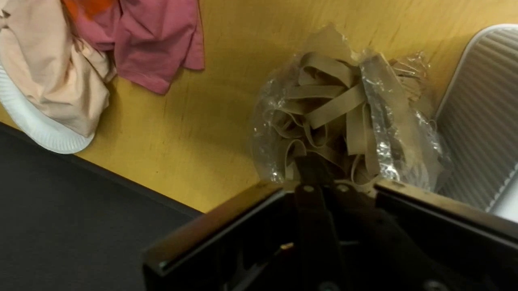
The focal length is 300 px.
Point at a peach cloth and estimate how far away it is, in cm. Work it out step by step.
Location: (58, 70)
Edges: (19, 89), (79, 39)
Size in pixels = √((79 - 19)² + (89 - 39)²) = 78 px
Physical size ≈ 10.4 cm
Depth = focal length · physical size / size in pixels = 300 · 10.4 / 78 = 40.0 cm
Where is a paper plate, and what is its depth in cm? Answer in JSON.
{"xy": [53, 136], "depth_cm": 53.4}
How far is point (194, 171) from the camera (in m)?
0.483
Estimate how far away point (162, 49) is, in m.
0.378
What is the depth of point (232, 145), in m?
0.438
